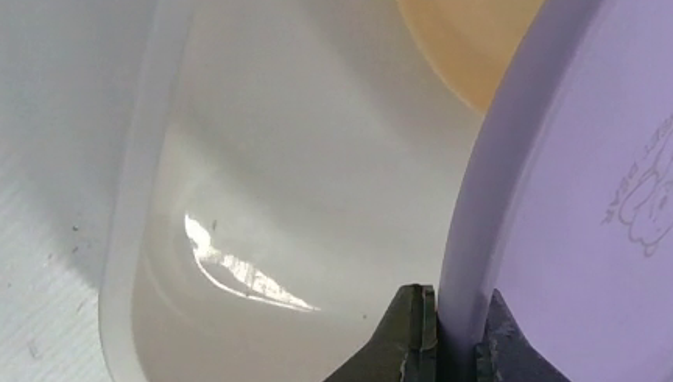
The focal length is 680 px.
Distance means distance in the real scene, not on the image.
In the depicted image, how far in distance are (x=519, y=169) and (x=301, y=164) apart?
0.646 ft

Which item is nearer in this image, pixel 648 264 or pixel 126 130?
pixel 648 264

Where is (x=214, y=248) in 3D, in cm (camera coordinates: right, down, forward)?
(-4.7, 2.4, 28.6)

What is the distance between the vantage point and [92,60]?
10.22 inches

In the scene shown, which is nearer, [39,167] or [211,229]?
[39,167]

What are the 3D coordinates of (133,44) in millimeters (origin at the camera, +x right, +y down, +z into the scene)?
(-71, -52, 263)

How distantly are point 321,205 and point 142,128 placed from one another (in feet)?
0.254

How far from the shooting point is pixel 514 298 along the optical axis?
0.482ft

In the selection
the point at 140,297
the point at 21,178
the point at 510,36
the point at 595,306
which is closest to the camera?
the point at 595,306

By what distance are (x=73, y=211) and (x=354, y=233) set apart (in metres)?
0.111

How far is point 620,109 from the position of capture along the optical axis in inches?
5.76

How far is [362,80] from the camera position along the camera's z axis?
0.296 m

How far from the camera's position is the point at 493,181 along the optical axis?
0.341 ft

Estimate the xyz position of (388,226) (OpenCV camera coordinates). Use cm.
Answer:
(2.5, 1.7, 31.5)

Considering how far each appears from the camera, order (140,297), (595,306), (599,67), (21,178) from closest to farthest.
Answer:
(599,67)
(595,306)
(21,178)
(140,297)

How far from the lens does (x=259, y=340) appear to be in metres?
0.303

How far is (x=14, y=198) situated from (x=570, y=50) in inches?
8.63

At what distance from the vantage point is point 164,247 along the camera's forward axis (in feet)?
0.914

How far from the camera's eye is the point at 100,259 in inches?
10.82

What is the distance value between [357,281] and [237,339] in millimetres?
58

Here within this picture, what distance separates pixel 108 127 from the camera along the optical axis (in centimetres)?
26.6

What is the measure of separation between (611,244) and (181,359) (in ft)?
0.637
